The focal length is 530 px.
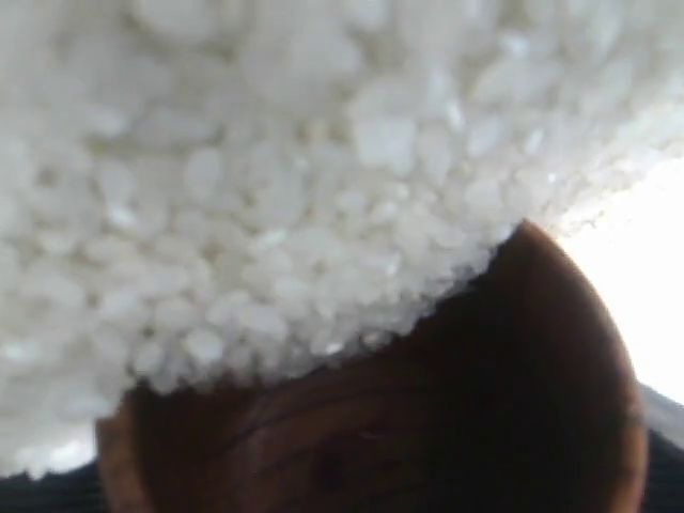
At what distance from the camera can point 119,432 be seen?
2.75 inches

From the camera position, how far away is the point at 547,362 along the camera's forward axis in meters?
0.091

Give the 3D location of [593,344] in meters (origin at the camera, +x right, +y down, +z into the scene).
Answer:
(0.039, 0.017, 0.083)

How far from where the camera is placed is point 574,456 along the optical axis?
8.3 cm

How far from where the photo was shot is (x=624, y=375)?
78mm

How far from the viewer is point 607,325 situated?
83mm

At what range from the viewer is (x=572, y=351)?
8.6cm

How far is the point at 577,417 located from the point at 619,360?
0.038 feet

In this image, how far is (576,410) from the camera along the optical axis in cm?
8.4

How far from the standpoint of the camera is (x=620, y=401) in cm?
7.7

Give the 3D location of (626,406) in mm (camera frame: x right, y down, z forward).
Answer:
(41, 24, 76)

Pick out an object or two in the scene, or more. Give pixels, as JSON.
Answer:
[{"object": "wooden cup", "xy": [428, 418]}]
